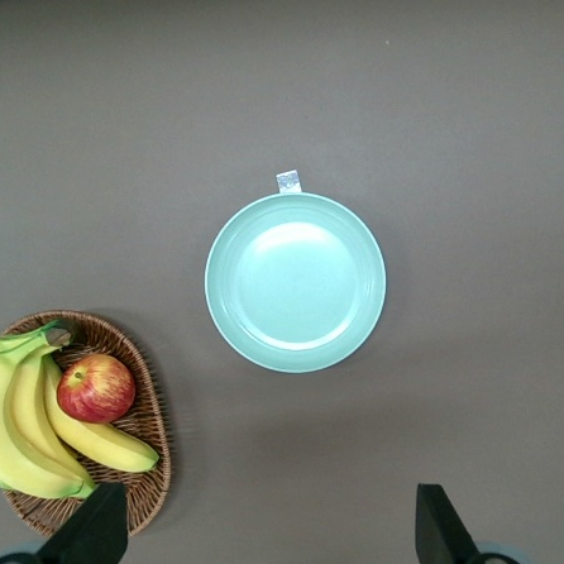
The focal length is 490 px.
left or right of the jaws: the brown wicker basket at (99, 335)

Going by the photo, left.

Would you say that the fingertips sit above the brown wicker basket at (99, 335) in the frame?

No.

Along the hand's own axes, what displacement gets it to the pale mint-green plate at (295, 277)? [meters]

It's 0.000 m to the right, 0.063 m up and 0.396 m forward.

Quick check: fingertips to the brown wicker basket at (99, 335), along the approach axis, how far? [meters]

Estimated 0.386 m.

